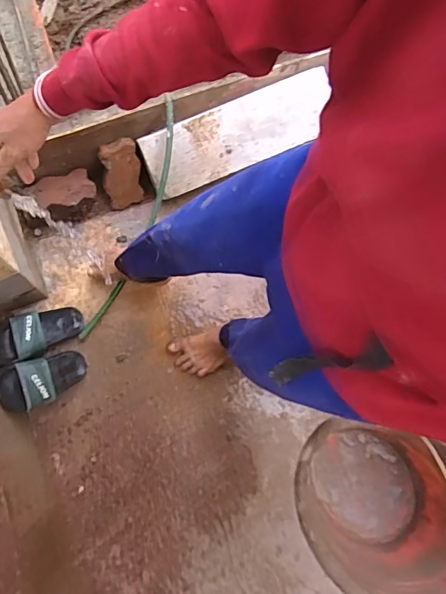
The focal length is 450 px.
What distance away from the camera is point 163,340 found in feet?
4.40

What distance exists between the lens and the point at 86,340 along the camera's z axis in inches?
50.56

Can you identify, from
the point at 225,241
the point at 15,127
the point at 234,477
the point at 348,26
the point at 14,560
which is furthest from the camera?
the point at 234,477

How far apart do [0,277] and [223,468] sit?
72.9 centimetres

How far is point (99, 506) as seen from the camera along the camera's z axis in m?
1.24

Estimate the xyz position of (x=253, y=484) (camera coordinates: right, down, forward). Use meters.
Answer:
(0.045, 0.423, 1.324)

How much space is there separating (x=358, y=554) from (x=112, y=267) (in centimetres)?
75.8

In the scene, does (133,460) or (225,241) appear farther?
(133,460)

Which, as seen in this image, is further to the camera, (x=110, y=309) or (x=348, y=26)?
(x=110, y=309)

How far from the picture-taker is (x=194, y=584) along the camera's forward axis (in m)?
1.26

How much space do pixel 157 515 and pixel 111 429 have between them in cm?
21.6

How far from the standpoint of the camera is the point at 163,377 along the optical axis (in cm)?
131.8

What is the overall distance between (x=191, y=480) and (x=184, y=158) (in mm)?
831

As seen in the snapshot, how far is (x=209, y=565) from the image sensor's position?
1261mm

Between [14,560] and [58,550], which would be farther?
[58,550]

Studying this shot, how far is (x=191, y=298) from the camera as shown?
4.505 ft

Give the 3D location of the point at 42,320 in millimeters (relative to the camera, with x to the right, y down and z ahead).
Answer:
(-491, 58, 1211)

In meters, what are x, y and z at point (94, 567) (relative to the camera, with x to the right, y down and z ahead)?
(-0.317, 0.587, 1.204)

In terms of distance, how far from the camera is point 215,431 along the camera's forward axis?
1.33m

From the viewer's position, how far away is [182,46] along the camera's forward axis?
371mm

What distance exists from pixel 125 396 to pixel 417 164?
113.5 centimetres

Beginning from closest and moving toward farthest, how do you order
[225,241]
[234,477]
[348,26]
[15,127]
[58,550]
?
[348,26] → [15,127] → [225,241] → [58,550] → [234,477]

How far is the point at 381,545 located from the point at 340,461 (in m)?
0.13
